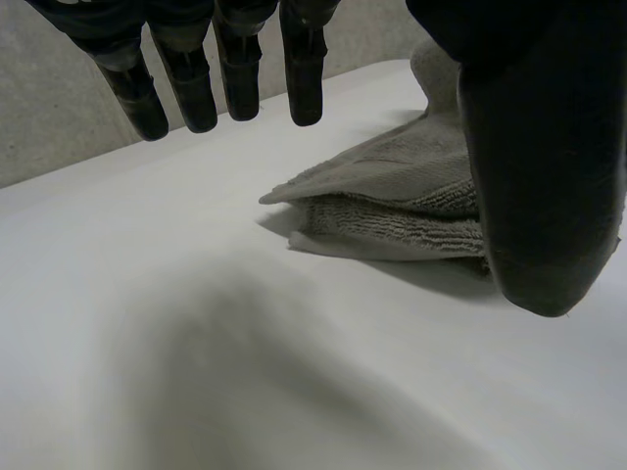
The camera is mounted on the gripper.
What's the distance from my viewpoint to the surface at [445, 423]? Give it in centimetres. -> 17.1 cm
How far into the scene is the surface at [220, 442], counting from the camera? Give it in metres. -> 0.179 m
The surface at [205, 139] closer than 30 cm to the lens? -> no
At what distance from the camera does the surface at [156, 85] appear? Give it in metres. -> 0.655 m
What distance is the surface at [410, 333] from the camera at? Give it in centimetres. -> 21.7 cm
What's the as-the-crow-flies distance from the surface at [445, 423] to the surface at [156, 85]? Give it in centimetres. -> 67.9 cm
